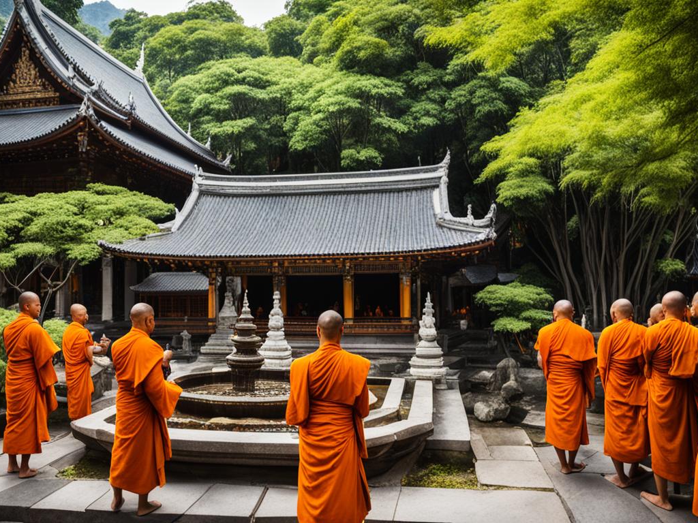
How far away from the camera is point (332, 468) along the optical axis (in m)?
4.03

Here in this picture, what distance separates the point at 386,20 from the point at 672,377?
88.2ft

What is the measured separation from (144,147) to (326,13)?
17.7 metres

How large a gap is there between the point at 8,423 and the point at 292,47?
126 ft

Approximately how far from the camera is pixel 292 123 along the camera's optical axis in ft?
90.7

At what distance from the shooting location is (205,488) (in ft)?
17.2

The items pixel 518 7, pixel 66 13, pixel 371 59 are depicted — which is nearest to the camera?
pixel 518 7

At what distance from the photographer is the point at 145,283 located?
1883cm

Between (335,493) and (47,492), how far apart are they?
3209 mm

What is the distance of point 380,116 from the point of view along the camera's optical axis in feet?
85.6

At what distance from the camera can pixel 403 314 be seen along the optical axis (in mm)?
16308

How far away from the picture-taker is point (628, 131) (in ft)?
33.0

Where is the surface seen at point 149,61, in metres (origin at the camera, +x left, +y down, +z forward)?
(16.01, -16.03, 40.07)

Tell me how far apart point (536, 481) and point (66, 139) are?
17001mm

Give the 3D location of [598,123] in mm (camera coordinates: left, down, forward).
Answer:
(-4824, -2682, 10149)

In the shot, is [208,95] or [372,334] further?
[208,95]

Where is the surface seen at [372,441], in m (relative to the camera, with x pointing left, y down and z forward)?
(-0.24, 1.90, 5.39)

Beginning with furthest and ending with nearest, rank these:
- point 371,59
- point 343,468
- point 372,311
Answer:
1. point 371,59
2. point 372,311
3. point 343,468

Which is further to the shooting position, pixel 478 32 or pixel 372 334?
pixel 372 334

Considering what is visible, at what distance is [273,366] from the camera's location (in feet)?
42.2

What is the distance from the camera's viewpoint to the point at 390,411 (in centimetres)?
689

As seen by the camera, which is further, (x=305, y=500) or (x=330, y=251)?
(x=330, y=251)

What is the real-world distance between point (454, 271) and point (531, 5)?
12.7 m
